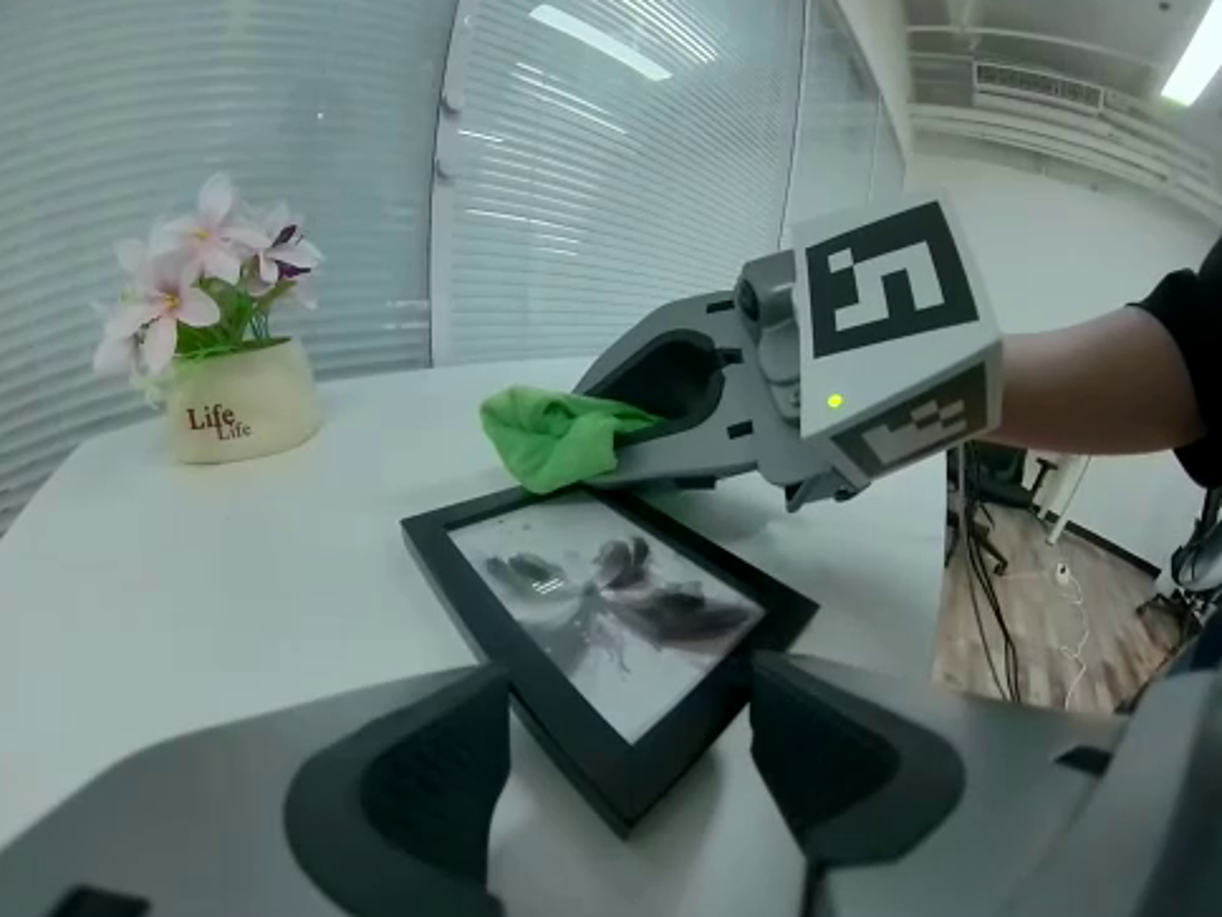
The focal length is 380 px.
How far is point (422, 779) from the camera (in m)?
0.041
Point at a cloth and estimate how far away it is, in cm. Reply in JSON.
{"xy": [546, 435], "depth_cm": 17.9}
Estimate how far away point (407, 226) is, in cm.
41.7
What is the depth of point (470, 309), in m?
0.527
